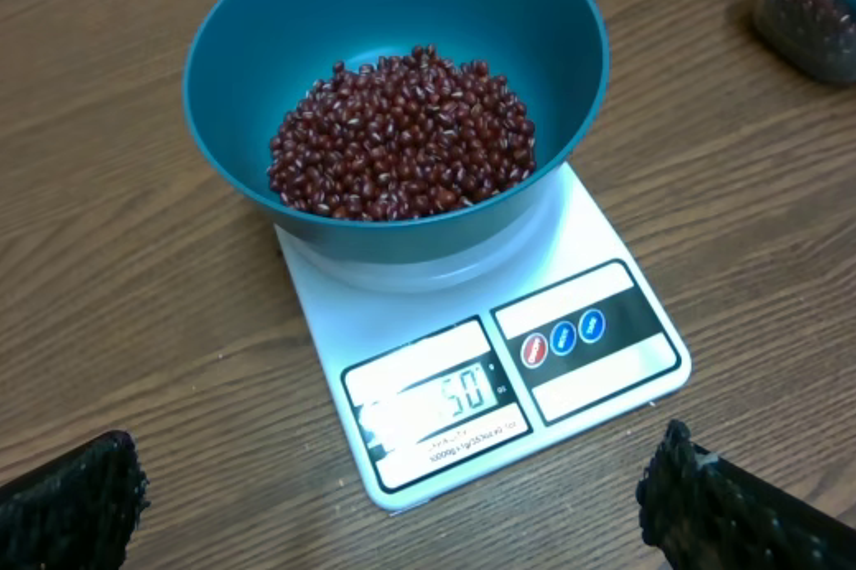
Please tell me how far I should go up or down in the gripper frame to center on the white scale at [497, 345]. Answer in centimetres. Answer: Move 6.0 cm down.
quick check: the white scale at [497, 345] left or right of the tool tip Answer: Easy: right.
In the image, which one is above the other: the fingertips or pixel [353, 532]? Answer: In the image, the fingertips are above pixel [353, 532].
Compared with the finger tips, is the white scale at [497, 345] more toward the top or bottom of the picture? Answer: The white scale at [497, 345] is nearer the top of the picture than the finger tips.
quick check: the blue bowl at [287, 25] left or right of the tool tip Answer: Easy: left.
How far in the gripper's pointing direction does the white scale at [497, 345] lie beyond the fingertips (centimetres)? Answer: Roughly 12.9 cm.
